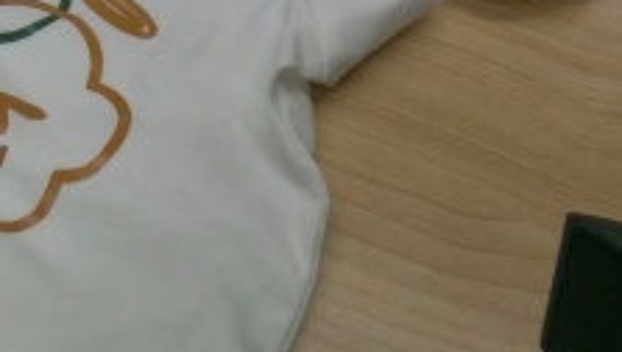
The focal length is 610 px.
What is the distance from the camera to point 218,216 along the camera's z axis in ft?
0.53

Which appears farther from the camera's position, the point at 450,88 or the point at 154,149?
the point at 450,88

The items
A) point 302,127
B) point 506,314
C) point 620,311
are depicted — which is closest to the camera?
point 620,311

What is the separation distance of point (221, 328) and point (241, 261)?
19 millimetres

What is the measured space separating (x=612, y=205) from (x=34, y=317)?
155 millimetres

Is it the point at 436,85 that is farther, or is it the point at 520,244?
the point at 436,85

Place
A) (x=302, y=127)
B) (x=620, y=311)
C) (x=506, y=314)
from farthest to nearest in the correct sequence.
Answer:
(x=302, y=127)
(x=506, y=314)
(x=620, y=311)

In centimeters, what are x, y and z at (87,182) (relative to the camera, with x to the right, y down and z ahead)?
(-6.2, 0.2, 16.2)

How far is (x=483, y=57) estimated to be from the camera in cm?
20.3

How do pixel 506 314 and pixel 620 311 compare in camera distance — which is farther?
pixel 506 314

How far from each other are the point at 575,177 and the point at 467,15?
6.5 centimetres

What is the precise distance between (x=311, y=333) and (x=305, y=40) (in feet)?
0.30

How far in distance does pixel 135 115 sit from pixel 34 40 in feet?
0.16

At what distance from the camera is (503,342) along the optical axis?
0.15m

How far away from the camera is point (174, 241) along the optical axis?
15.6cm

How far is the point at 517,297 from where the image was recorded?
16.1 centimetres

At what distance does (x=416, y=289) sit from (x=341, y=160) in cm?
4.1

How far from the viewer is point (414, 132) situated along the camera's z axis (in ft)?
0.60

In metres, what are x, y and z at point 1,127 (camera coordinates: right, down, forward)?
(-0.092, -0.015, 0.168)

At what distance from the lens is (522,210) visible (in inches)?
6.87

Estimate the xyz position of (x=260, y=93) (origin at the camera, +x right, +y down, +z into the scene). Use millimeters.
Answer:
(-16, -25, 186)

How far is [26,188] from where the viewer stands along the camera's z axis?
0.521 ft

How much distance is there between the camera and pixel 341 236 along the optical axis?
164 mm
